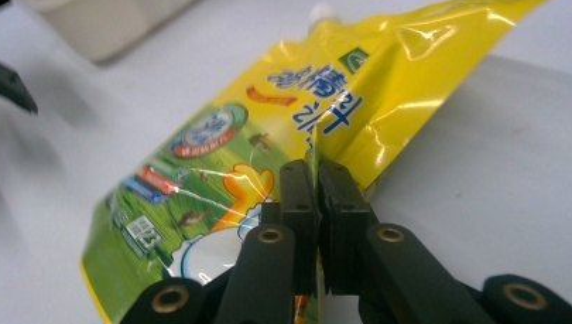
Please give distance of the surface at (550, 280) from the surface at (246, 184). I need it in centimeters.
11.1 cm
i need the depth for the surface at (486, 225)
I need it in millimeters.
118 mm
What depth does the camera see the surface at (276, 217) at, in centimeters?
8.1 cm
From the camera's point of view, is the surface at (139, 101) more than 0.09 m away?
Yes
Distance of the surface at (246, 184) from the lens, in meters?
0.120 m
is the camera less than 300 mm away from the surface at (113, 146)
Yes
